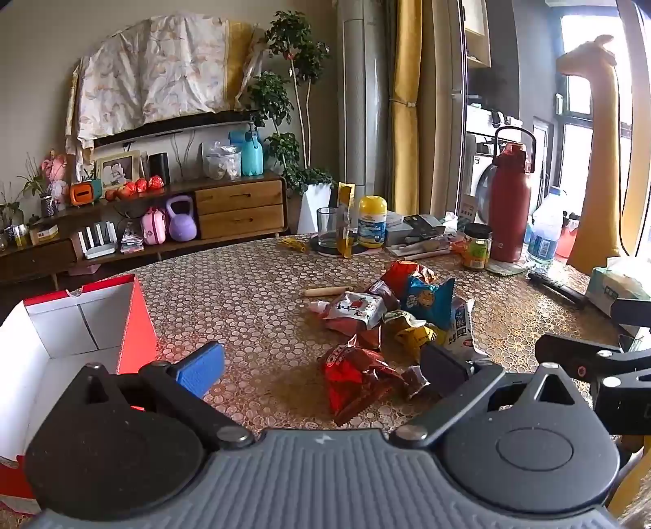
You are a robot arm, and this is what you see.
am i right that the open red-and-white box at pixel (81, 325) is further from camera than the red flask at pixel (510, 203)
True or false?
false

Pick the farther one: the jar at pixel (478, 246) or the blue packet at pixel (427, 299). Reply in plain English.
Looking at the jar at pixel (478, 246) and the blue packet at pixel (427, 299), the one further back is the jar.

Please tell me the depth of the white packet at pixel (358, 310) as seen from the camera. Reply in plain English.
From the viewpoint of this photo, the white packet at pixel (358, 310) is 40.3 cm away.

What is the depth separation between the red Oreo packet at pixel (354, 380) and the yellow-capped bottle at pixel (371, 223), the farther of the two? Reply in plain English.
Along the optical axis, the yellow-capped bottle at pixel (371, 223) is offset behind the red Oreo packet at pixel (354, 380) by 35.4 cm.

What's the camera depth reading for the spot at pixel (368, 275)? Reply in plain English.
The spot at pixel (368, 275) sits 56.3 cm from the camera.

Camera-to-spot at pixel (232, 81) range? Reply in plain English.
Along the camera's viewing axis, the spot at pixel (232, 81) is 151.9 cm out.

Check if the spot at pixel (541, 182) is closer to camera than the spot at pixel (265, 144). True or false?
false

